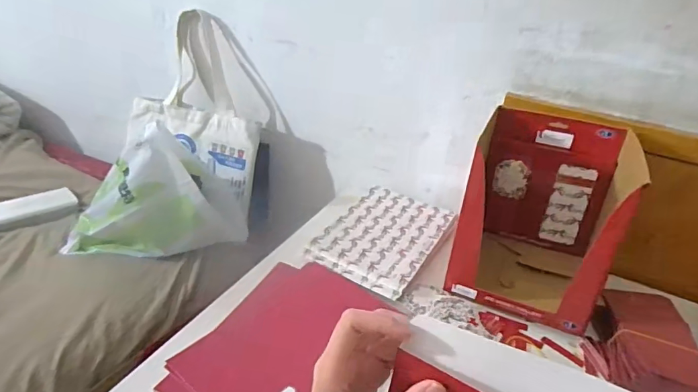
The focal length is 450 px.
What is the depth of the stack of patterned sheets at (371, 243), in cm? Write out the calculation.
Edge pixels: (312, 238), (410, 284)
Actual span ≈ 19.1 cm
Span in pixels = √((410 − 312)² + (284 − 238)²) = 108 px
Depth = focal length × actual span / span in pixels = 450 × 19.1 / 108 = 79.6 cm
